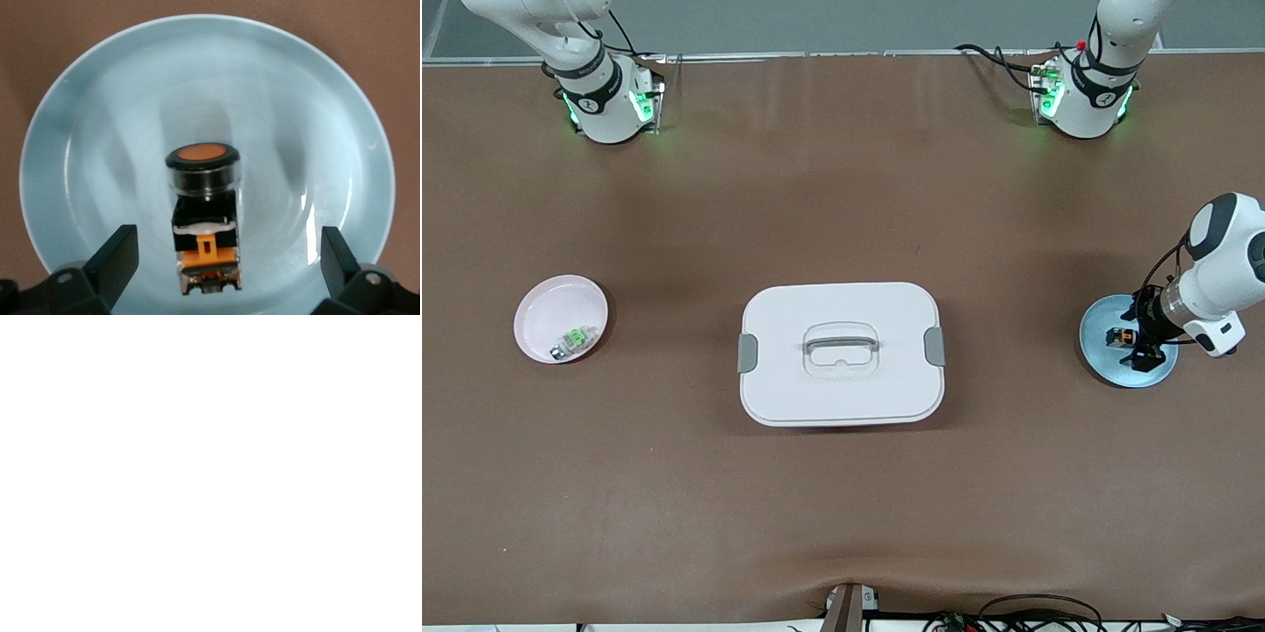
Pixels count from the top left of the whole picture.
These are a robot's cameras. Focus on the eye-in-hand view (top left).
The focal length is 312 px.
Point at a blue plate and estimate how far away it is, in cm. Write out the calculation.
Pixel: (110, 130)
Edge pixels: (20, 164), (393, 164)
Apparent size = 393 − 20 = 373 px
Real size ≈ 17.8 cm
Depth = focal length × real size ÷ apparent size = 312 × 17.8 ÷ 373 = 14.9 cm
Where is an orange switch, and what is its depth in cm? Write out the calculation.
Pixel: (203, 210)
Edge pixels: (201, 143), (215, 292)
Apparent size = √((215 − 201)² + (292 − 143)²) = 150 px
Real size ≈ 7.2 cm
Depth = focal length × real size ÷ apparent size = 312 × 7.2 ÷ 150 = 15.0 cm
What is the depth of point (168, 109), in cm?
15.9
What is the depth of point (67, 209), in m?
0.166
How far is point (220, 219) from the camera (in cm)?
13.7
